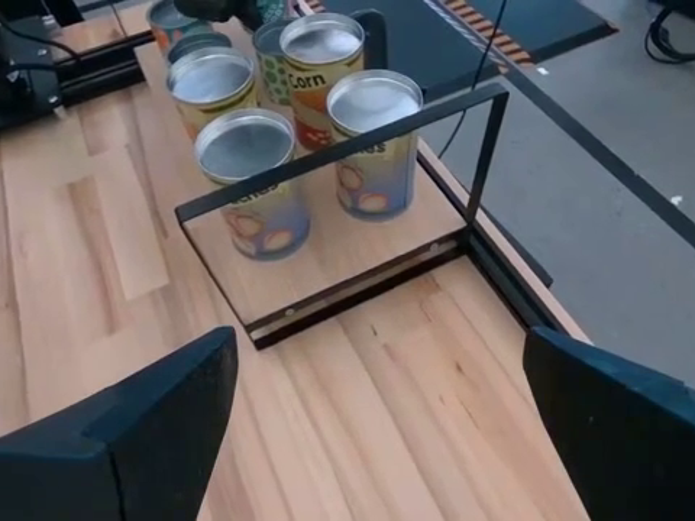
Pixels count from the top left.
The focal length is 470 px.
(1) Under 87 centimetres from my fingertips to the green dotted can located at (268,48)?
A) Yes
B) No
Solution: A) Yes
